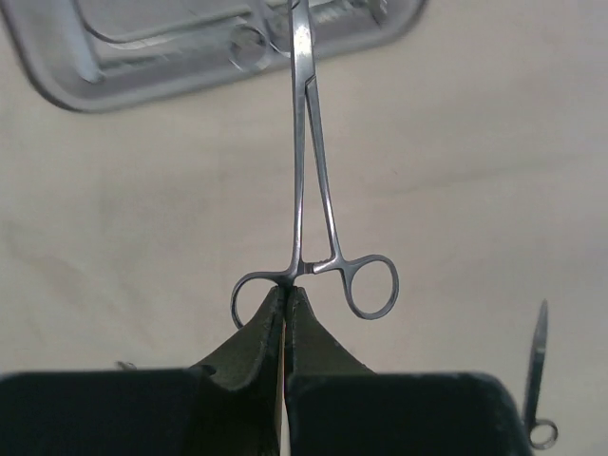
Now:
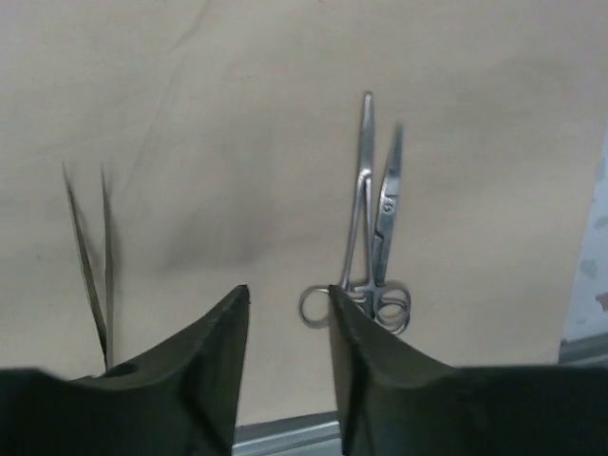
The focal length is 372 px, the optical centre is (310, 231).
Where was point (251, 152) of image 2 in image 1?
[444, 331]
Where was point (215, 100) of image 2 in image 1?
[423, 302]
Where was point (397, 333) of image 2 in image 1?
[547, 446]
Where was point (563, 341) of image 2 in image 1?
out of view
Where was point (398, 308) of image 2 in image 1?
[547, 426]
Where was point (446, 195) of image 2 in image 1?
[580, 344]
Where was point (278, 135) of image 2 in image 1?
[463, 318]
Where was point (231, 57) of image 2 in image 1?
[435, 276]
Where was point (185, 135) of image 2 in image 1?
[403, 325]
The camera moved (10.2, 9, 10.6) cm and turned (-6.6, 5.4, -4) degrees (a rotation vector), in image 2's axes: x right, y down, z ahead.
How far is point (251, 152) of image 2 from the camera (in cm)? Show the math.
In image 1: (444, 331)
Lens distortion: small
Corrected for the turn = (444, 331) rotated by (6.6, -5.4, 4) degrees = (397, 292)
Disparity in x = 397 - 251 = 146 px
Pixels from centre = 397 - 310 = 87 px
Depth = (focal length * move right - pixels from centre * move ahead) / disparity = (372 * 10.2 - 87 * 10.6) / 146 = (3794.4 - 922.2) / 146 = 2872.2 / 146 = 19.7 cm
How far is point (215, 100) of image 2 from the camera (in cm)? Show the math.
In image 1: (423, 302)
Lens distortion: small
Corrected for the turn = (423, 302) rotated by (6.6, -5.4, 4) degrees = (381, 263)
Disparity in x = 381 - 215 = 166 px
Pixels from centre = 381 - 310 = 71 px
Depth = (focal length * move right - pixels from centre * move ahead) / disparity = (372 * 10.2 - 71 * 10.6) / 166 = (3794.4 - 752.6) / 166 = 3041.8 / 166 = 18.3 cm
